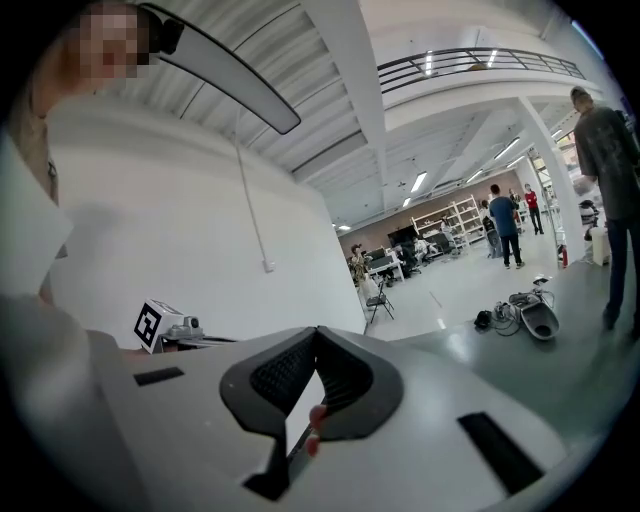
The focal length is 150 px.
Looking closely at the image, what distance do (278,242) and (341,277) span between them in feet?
4.529

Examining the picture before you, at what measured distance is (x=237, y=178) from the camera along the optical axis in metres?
1.103

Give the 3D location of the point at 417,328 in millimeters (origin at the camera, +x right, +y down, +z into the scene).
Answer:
(1598, 1215, 2066)

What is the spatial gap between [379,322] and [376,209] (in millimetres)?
3491

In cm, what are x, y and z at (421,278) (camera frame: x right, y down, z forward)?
(318.2, 75.8, 416.3)

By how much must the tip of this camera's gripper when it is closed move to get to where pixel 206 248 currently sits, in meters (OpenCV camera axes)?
(-0.634, -0.086, 0.631)

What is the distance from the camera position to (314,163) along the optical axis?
191.9 centimetres

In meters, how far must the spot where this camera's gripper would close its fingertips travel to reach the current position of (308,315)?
1.342

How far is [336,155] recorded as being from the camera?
1.773m

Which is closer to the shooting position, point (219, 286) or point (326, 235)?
point (219, 286)

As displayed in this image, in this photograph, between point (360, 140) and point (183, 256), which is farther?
point (360, 140)

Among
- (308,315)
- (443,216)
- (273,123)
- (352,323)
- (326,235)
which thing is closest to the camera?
(273,123)

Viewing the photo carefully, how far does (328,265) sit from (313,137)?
166.2 cm

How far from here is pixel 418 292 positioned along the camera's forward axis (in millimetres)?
3352

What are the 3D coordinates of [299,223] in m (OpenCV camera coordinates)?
(-0.245, -0.374, 1.797)

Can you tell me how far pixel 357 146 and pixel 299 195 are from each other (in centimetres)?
102.2

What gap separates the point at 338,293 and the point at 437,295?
2.417m

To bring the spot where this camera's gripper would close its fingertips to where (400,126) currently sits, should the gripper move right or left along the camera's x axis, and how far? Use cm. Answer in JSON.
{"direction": "right", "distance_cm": 93.9}

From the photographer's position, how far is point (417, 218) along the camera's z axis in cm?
478.2

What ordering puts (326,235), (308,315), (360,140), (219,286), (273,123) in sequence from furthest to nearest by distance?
1. (326,235)
2. (360,140)
3. (308,315)
4. (273,123)
5. (219,286)

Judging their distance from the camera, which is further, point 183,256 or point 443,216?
point 443,216

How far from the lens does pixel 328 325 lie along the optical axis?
157.3 cm

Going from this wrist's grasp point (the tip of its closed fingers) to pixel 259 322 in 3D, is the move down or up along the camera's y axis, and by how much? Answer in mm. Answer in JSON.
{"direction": "down", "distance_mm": 387}

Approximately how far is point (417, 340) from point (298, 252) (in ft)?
5.529

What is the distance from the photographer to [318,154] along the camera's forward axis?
1865 mm

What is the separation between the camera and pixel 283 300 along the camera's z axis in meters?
1.142

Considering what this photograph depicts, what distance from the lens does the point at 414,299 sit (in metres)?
3.102
